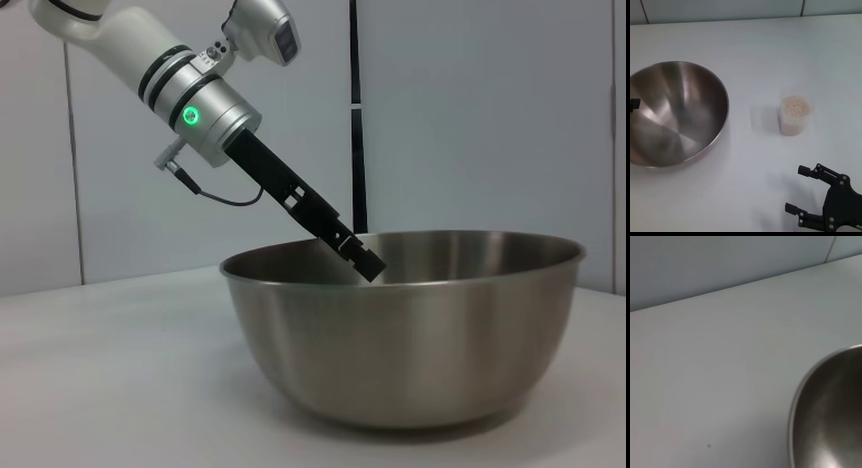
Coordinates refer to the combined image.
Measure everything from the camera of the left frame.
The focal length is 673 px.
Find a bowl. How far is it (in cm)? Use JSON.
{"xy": [413, 324], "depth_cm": 35.8}
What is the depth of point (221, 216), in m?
0.943
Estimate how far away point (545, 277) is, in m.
0.367
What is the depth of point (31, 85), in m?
0.810
